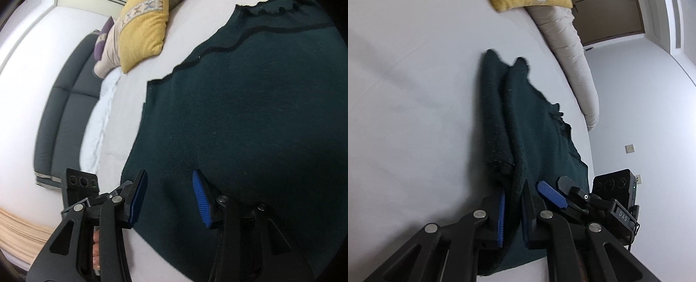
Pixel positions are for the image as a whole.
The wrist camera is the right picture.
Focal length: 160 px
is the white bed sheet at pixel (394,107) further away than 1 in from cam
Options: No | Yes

Yes

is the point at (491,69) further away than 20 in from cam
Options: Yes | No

No

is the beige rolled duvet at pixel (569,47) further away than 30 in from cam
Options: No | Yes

No

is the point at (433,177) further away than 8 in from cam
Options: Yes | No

No

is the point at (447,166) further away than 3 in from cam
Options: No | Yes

Yes

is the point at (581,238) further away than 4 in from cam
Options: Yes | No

No

